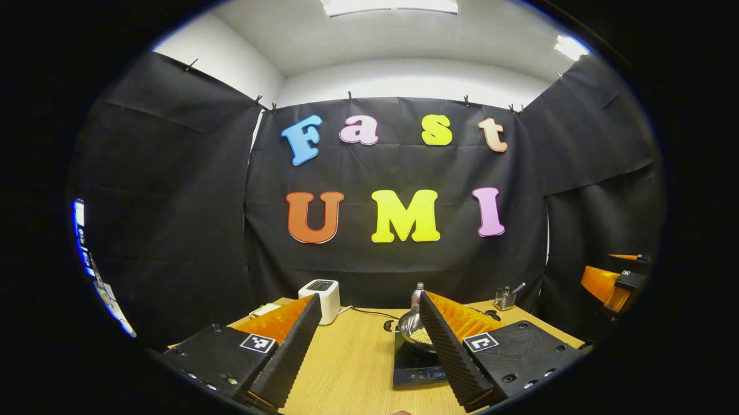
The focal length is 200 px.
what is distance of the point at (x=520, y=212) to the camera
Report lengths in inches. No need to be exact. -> It's about 35 inches away.
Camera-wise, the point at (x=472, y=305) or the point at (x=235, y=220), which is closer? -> The nearer one is the point at (x=472, y=305).
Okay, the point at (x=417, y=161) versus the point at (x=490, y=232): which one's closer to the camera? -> The point at (x=490, y=232) is closer.
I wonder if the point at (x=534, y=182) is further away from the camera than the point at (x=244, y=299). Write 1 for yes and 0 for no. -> 1
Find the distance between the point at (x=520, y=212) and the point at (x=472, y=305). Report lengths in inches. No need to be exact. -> It's about 26 inches.
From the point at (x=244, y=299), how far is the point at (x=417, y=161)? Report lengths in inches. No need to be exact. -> They're about 51 inches apart.
